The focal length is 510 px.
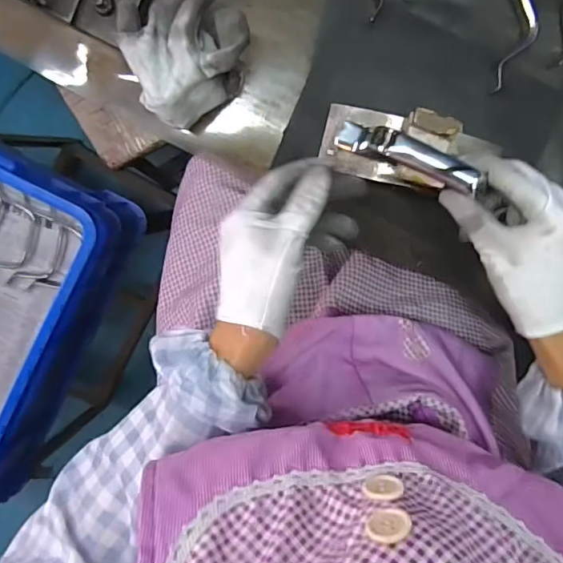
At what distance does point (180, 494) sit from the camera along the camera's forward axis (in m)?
0.259

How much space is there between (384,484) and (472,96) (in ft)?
1.059

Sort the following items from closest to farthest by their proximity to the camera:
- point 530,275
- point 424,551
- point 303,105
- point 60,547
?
point 424,551, point 530,275, point 60,547, point 303,105

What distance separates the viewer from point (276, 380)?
428 mm

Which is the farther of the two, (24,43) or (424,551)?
(24,43)

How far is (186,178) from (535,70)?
0.374 metres

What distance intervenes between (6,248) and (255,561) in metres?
0.601

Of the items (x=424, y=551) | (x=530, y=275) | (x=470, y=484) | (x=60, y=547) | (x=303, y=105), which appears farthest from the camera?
(x=303, y=105)

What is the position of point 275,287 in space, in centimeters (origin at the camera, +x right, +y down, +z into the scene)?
(-0.3, 0.3, 32.7)

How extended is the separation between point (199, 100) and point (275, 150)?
0.251ft

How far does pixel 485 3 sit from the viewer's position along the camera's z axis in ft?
1.325

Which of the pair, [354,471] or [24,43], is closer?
[354,471]

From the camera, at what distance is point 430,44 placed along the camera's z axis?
406mm

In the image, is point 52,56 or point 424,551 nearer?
point 424,551

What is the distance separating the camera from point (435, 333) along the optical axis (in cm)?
43.6

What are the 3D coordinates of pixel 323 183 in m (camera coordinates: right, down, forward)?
(0.029, -0.066, 0.335)

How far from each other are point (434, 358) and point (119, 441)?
0.820ft

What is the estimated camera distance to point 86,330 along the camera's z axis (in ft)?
2.517

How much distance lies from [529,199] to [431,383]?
18.0 cm

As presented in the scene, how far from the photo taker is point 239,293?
33.3 cm

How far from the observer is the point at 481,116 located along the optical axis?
16.32 inches

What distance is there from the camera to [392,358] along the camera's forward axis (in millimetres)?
433

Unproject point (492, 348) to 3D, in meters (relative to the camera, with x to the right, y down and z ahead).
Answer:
(0.216, 0.068, 0.511)
